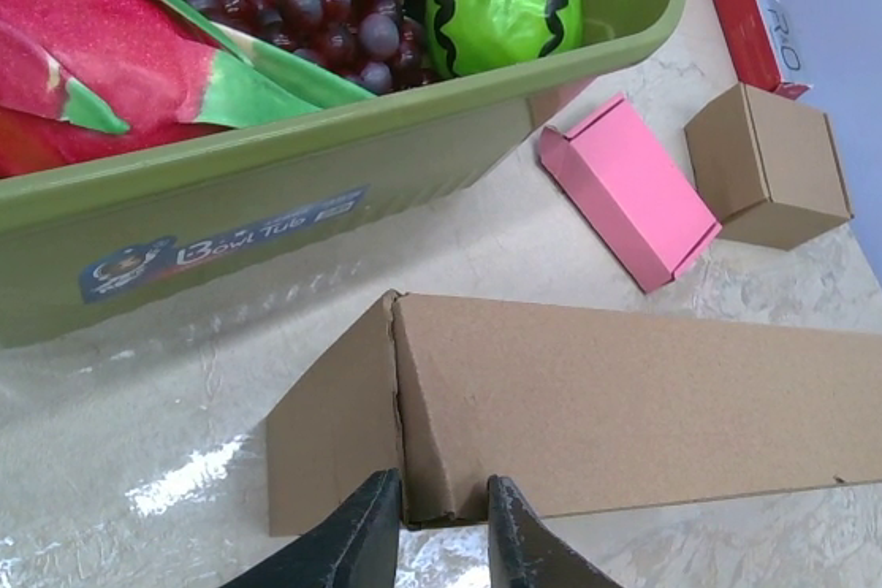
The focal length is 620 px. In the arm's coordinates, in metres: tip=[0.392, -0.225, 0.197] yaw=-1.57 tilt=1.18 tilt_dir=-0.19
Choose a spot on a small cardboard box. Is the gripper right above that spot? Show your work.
Small cardboard box: pixel (608, 411)
Where the gripper would land: (441, 485)
Offset right in the picture ~ 0.053 m
Offset up in the picture ~ 0.025 m
Picture right, in the arm's axes = (cos(yaw), sin(yaw)) = (cos(-1.57), sin(-1.57)) = (0.001, -1.000)
Picture up, in the arm's axes = (-sin(yaw), cos(yaw)) = (1.000, 0.001)
Move = offset right * picture right + offset up * picture up = 0.053 * (0.001, -1.000) + 0.025 * (1.000, 0.001) = (0.025, -0.053) m
New position = tip + move = (0.392, -0.225) + (0.025, -0.053) = (0.417, -0.278) m
Length of the move = sqrt(0.025**2 + (-0.053)**2) = 0.059 m
Lined up (within 0.02 m)? 0.059 >= 0.02, so no
